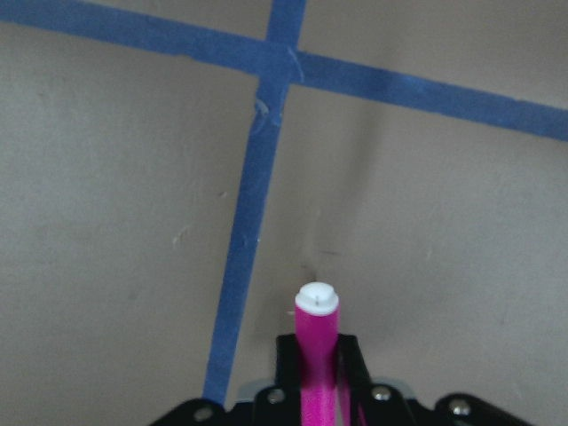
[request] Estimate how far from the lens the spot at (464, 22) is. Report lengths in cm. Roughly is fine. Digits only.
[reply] 13
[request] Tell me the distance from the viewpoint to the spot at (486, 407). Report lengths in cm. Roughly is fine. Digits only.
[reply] 10
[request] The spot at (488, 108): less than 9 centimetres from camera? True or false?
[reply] false
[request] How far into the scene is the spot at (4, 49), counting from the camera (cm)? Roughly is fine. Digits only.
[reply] 13
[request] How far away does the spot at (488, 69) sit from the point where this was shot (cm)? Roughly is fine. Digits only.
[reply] 13
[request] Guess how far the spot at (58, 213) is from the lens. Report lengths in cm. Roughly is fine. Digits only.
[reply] 14
